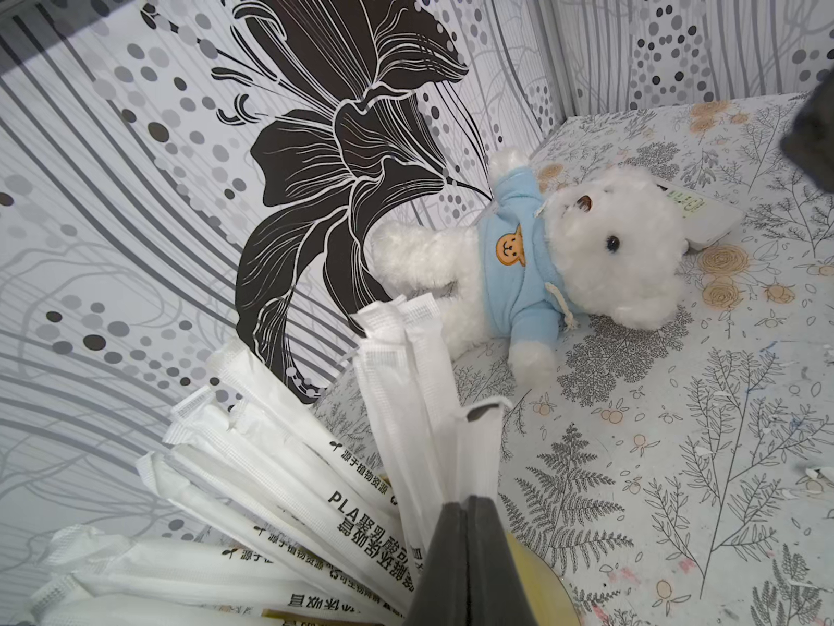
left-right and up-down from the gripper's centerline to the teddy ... 10 centimeters right and 0 centimeters up.
